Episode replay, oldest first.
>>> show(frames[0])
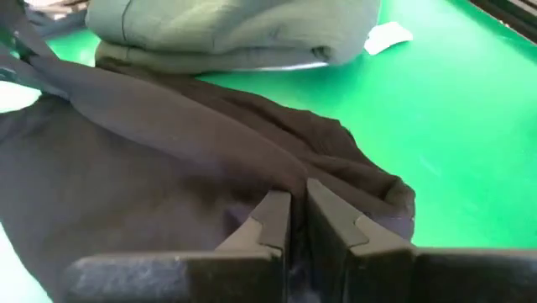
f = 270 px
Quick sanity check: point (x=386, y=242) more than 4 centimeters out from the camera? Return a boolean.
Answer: True
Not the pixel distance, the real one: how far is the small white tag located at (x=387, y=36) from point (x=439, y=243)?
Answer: 23.3 centimeters
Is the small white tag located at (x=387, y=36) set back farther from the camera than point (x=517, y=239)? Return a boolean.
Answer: True
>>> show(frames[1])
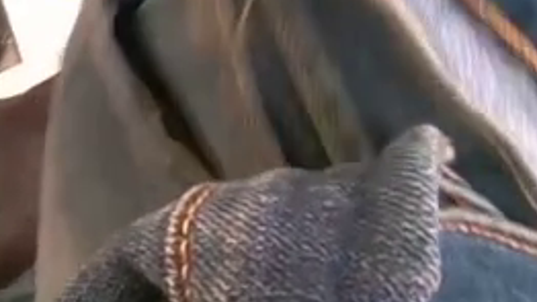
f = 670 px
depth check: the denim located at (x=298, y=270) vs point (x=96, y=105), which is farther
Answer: Point (x=96, y=105)
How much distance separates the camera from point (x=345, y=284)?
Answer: 8.6 centimeters
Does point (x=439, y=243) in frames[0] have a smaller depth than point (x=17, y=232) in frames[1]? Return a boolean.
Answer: True
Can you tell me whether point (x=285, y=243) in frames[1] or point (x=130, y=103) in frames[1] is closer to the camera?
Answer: Point (x=285, y=243) in frames[1]
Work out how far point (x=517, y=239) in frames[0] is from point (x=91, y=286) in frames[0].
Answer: 23.9 centimeters
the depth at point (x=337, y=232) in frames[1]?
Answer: 8.9 centimeters
